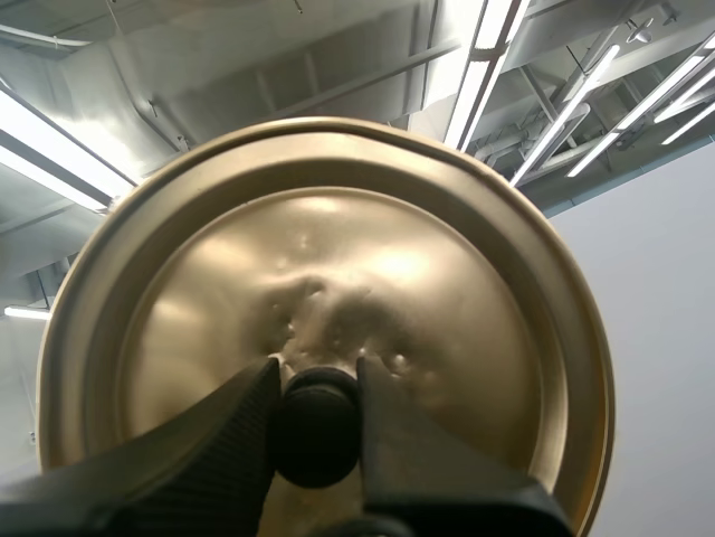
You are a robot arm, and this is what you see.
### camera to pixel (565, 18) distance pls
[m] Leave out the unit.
2.49

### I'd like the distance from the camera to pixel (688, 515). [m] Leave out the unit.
0.42

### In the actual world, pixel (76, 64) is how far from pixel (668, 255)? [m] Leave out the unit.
2.27

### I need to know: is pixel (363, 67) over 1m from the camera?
Yes.

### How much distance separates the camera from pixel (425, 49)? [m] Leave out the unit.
2.24

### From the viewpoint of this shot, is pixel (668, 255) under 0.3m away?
No.

